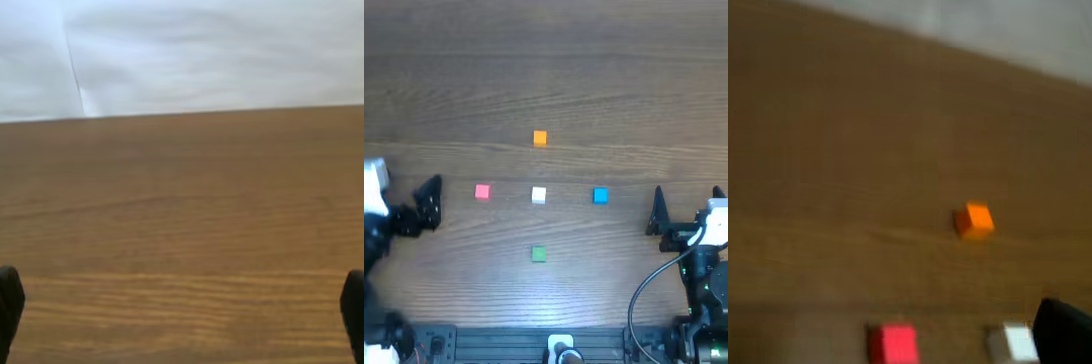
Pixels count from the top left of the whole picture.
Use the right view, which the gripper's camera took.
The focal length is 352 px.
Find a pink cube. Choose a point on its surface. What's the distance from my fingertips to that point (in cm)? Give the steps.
Where the fingertips would meet: at (862, 317), depth ≈ 9.6 cm
Pink cube: at (893, 346), depth ≈ 25.7 cm
Ahead = object depth - fingertip depth = 25.7 - 9.6 = 16.1 cm
Right of the fingertips ≈ 2.3 cm
Down from the fingertips ≈ 8.1 cm
Total distance = √(ahead² + right² + down²) = √(16.1² + 2.3² + 8.1²) = 18.2 cm
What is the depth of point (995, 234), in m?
0.38
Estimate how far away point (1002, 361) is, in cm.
29.0
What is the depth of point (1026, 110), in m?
0.57
